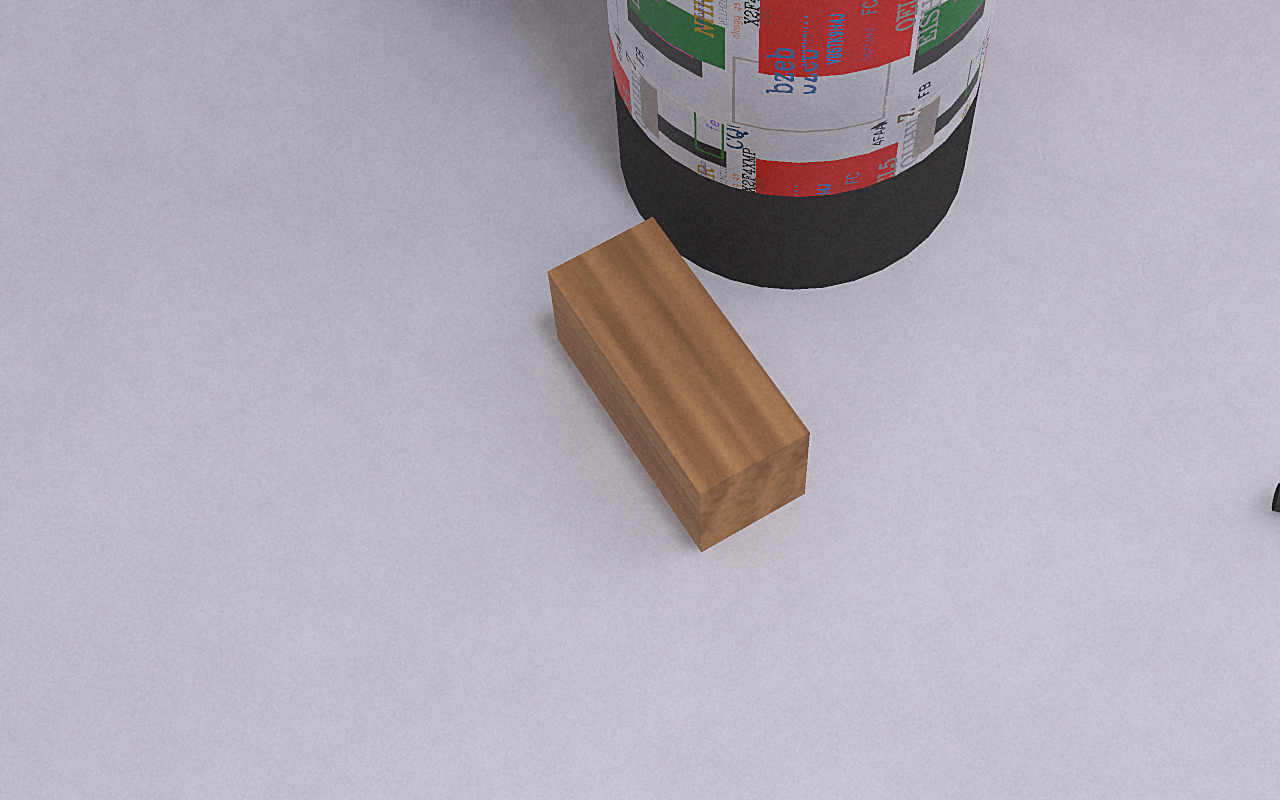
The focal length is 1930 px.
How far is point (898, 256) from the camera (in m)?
0.473
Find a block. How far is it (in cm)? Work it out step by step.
Pixel: (679, 383)
Edges: (591, 249), (769, 513)
Apparent size = √((769 − 591)² + (513 − 249)²) = 318 px
Physical size ≈ 7.3 cm
Distance from the camera = focal length × physical size / apparent size = 1930 × 7.3 / 318 = 44.3 cm
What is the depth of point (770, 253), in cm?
45.9
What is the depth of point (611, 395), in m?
0.444
